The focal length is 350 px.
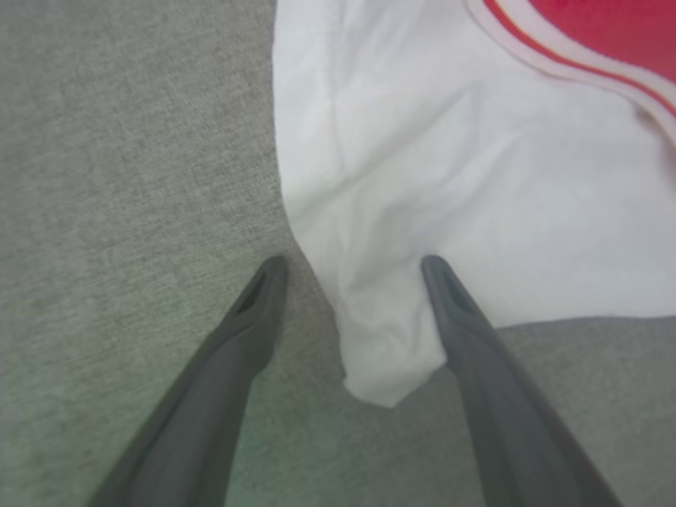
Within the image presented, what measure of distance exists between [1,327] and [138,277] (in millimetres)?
43

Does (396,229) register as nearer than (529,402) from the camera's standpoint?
No

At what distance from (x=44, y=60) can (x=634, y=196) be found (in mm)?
195

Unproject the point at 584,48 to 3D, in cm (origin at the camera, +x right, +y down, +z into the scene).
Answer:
(8.2, -6.8, 10.3)

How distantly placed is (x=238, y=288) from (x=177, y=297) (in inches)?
0.68

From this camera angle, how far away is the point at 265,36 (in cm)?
10.9

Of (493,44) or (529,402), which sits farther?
(493,44)

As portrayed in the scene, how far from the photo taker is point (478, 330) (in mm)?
74

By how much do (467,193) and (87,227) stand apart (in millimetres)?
112

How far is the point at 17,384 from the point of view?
102mm

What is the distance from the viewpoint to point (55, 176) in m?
0.107

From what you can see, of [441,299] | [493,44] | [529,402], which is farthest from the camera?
[493,44]

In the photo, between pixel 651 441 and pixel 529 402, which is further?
pixel 651 441

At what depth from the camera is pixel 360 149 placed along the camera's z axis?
0.335ft

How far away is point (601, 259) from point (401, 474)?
8.9cm

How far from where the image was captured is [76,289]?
0.338 ft

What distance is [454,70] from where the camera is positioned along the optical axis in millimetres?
104

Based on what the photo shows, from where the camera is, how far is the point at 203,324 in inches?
3.98

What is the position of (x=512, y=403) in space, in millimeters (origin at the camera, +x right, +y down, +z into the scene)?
(32, 27, 61)

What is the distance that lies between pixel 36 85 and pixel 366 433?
5.86 inches

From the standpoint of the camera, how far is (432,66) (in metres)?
0.104

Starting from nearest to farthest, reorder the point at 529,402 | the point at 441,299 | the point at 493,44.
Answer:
the point at 529,402
the point at 441,299
the point at 493,44

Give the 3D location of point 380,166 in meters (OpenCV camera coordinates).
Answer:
(0.013, -0.026, 0.101)
